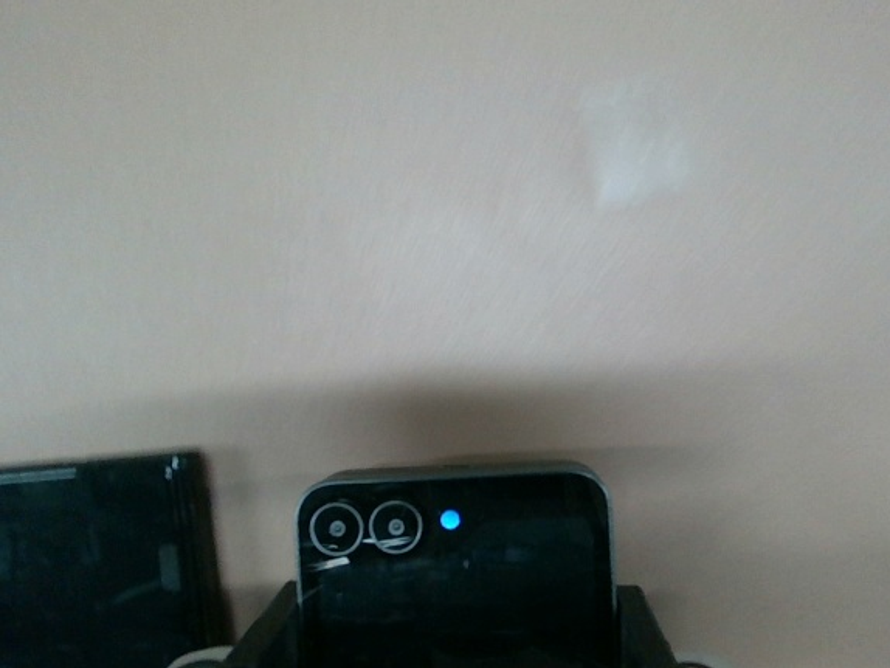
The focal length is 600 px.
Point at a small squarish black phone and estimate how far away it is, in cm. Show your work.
Pixel: (456, 585)
Edges: (302, 612), (615, 602)
Span in pixels = √((615 - 302)² + (612 - 602)²) = 313 px
Actual span ≈ 7.0 cm
Distance = focal length · actual span / span in pixels = 600 · 7.0 / 313 = 13.4 cm
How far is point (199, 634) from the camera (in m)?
0.16
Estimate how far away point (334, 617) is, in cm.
13.3
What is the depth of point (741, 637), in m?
0.17
